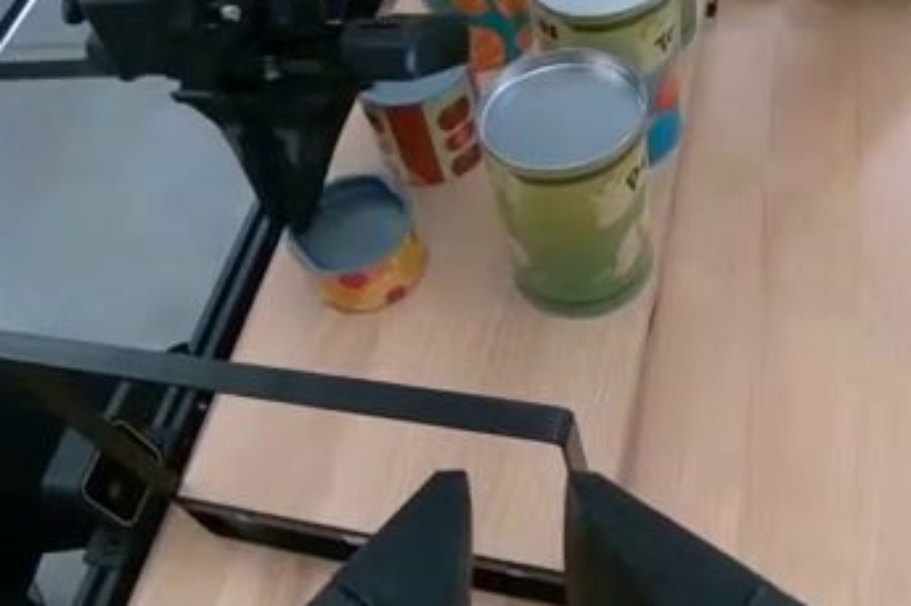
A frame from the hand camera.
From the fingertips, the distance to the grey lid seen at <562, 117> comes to 25.5 centimeters.
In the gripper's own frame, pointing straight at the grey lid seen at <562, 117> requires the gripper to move up.
